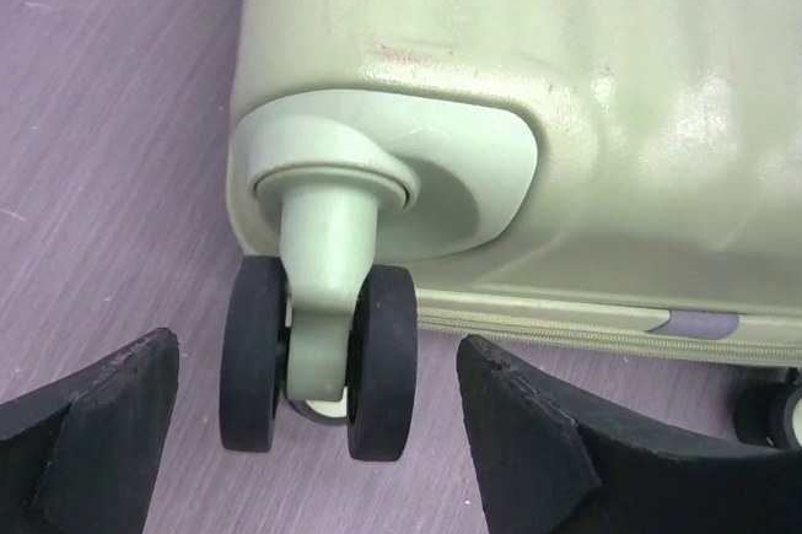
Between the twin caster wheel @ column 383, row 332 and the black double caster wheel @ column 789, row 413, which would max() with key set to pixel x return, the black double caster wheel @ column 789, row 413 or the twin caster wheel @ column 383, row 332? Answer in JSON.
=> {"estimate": "the black double caster wheel"}
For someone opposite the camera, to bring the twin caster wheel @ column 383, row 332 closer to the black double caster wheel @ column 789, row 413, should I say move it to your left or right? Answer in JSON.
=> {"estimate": "left"}
